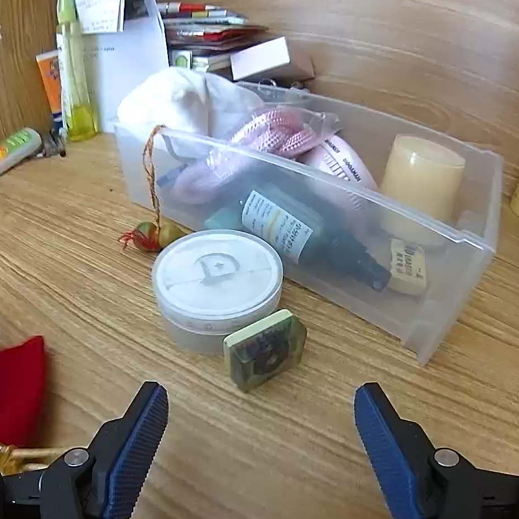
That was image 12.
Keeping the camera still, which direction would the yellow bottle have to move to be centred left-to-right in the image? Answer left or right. Right.
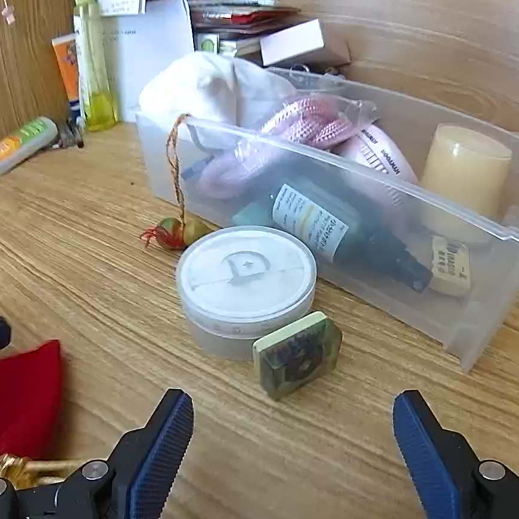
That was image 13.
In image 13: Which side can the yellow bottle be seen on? Left.
